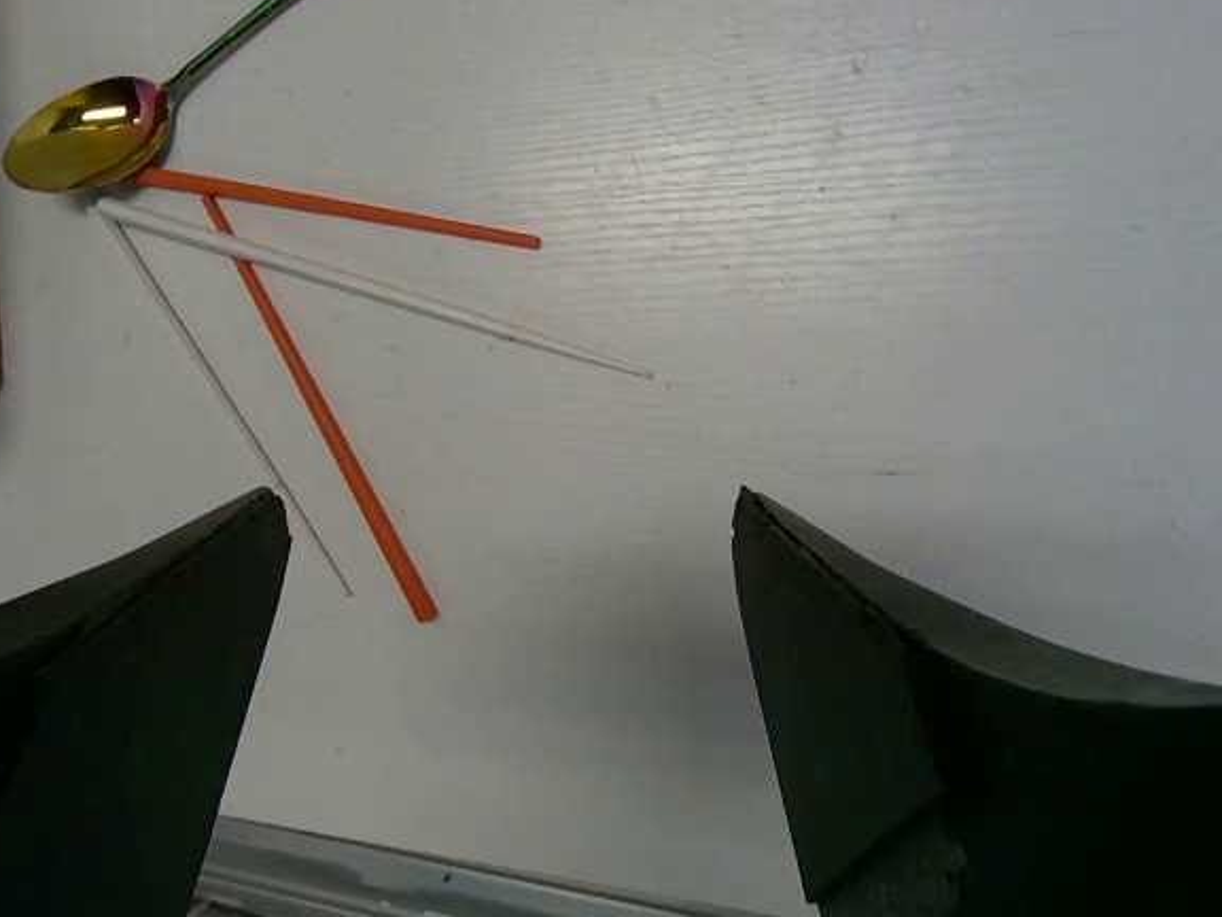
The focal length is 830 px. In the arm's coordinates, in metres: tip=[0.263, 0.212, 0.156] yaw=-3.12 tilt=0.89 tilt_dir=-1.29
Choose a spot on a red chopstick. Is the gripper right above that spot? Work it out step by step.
Red chopstick: pixel (419, 597)
Spot straight below the gripper: (655, 453)
Error right in the image ≈ -0.088 m
Error up in the image ≈ -0.057 m
Image right, in the arm's axes = (cos(yaw), sin(yaw)) = (cos(-3.12), sin(-3.12)) = (-1.000, -0.022)
Image up, in the arm's axes = (-sin(yaw), cos(yaw)) = (0.022, -1.000)
Move = error right × image right + error up × image up = -0.088 × (-1.000, -0.022) + (-0.057) × (0.022, -1.000) = (0.087, 0.059) m
Goal = tip + move = (0.263, 0.212) + (0.087, 0.059) = (0.350, 0.271) m
Length of the move = √(0.087² + 0.059²) = 0.105 m
Lined up (within 0.02 m)? 0.105 ≥ 0.02, so no
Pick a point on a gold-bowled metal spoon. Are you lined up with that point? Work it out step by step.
Gold-bowled metal spoon: pixel (107, 130)
Spot straight below the gripper: (655, 453)
Error right in the image ≈ -0.209 m
Error up in the image ≈ 0.121 m
Image right, in the arm's axes = (cos(yaw), sin(yaw)) = (cos(-3.12), sin(-3.12)) = (-1.000, -0.022)
Image up, in the arm's axes = (-sin(yaw), cos(yaw)) = (0.022, -1.000)
Move = error right × image right + error up × image up = -0.209 × (-1.000, -0.022) + 0.121 × (0.022, -1.000) = (0.212, -0.116) m
Goal = tip + move = (0.263, 0.212) + (0.212, -0.116) = (0.475, 0.096) m
Length of the move = √(0.212² + (-0.116)²) = 0.242 m
Lined up (within 0.02 m)? 0.242 ≥ 0.02, so no
